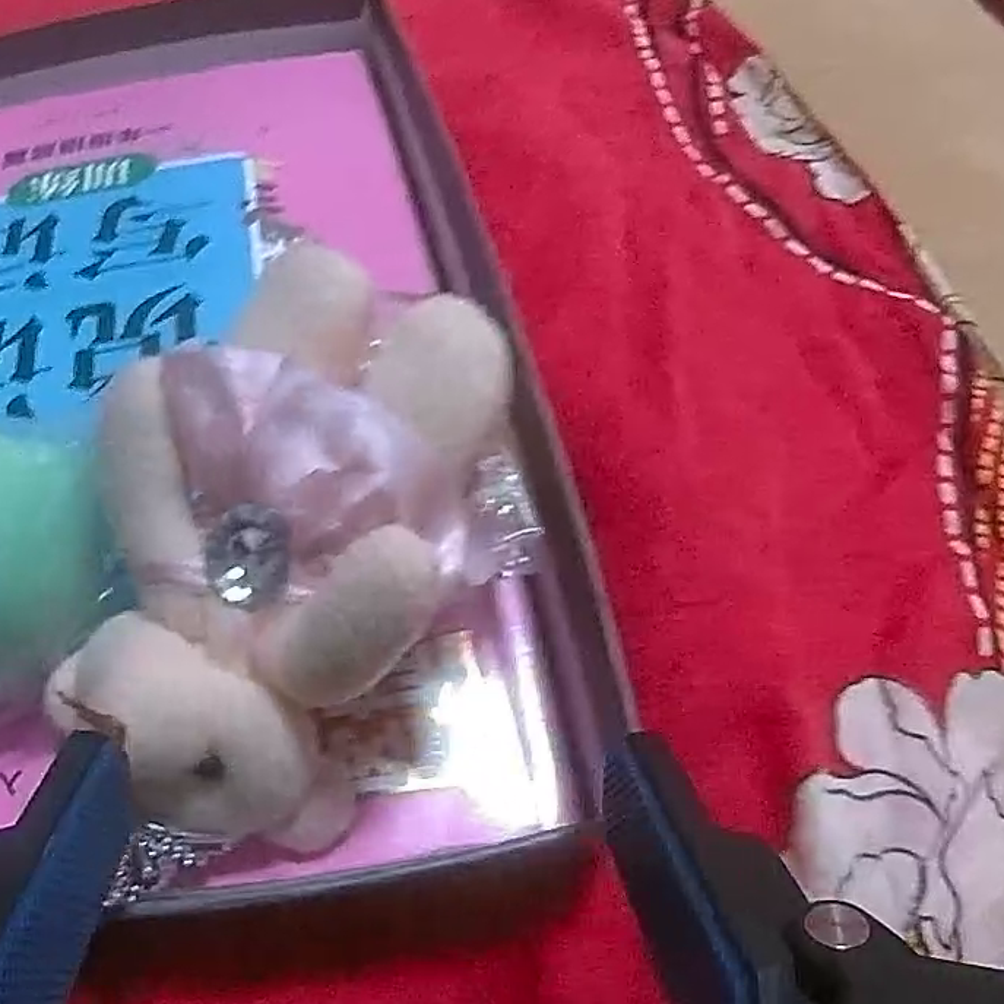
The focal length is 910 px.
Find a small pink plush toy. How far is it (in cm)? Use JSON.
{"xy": [284, 478], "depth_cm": 13.8}
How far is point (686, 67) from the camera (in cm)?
28.6
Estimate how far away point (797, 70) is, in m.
0.321
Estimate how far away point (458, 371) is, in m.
0.138
